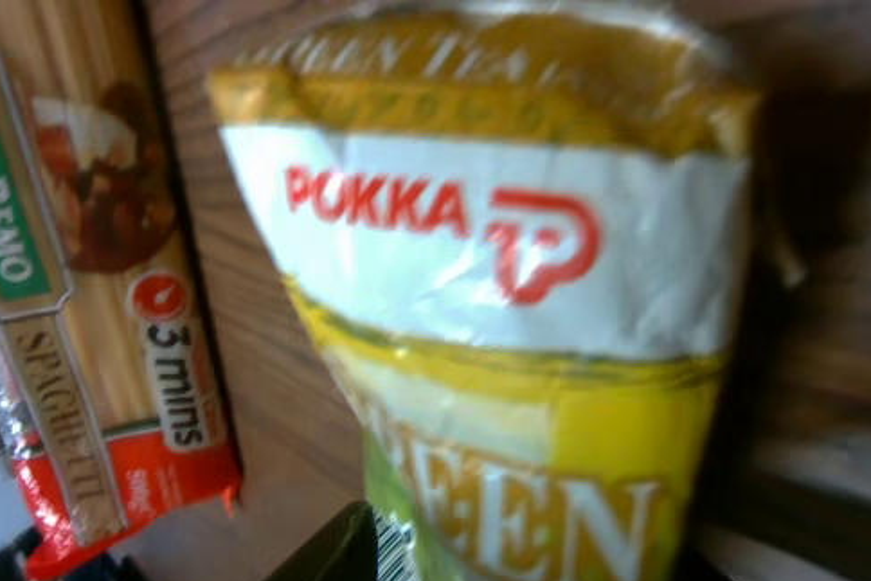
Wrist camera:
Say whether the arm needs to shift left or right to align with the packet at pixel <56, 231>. Left, I think.
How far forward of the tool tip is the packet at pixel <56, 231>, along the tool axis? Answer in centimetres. 9.7 cm ahead.
